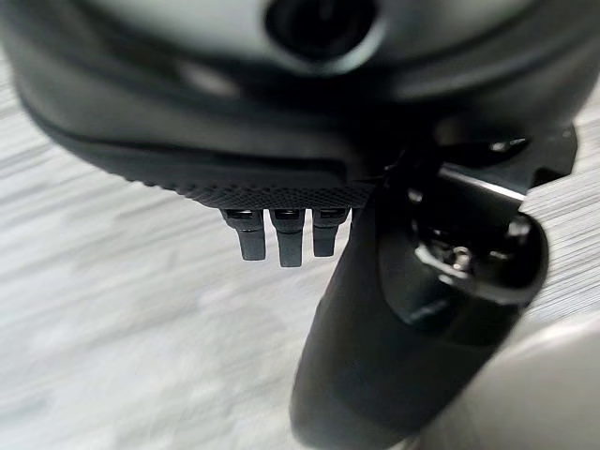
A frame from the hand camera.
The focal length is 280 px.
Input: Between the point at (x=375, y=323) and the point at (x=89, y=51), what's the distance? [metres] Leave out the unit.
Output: 0.071
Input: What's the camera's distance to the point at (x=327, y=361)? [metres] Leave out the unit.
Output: 0.087
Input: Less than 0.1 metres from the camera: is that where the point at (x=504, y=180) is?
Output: Yep
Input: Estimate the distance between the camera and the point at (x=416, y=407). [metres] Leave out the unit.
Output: 0.076
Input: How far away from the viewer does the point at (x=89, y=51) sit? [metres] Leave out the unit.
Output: 0.041
